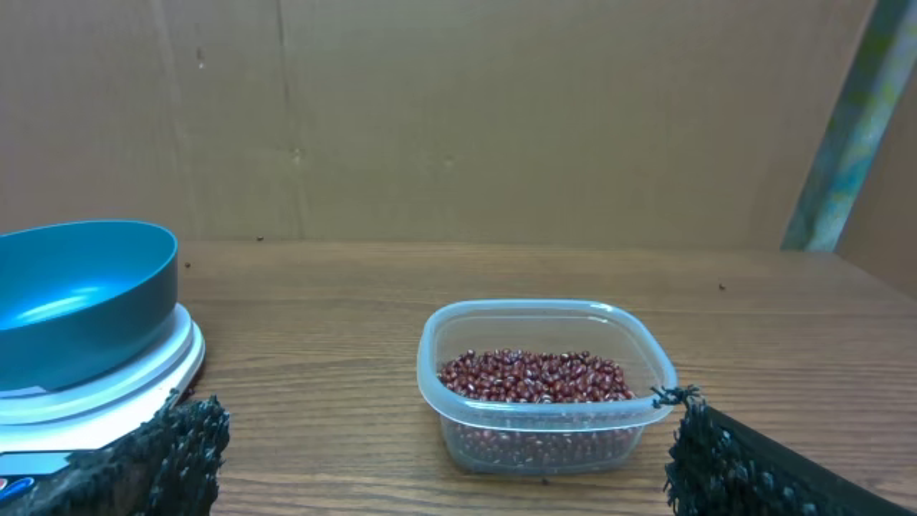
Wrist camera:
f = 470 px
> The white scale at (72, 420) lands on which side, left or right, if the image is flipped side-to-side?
right
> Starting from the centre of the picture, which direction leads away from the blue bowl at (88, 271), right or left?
right
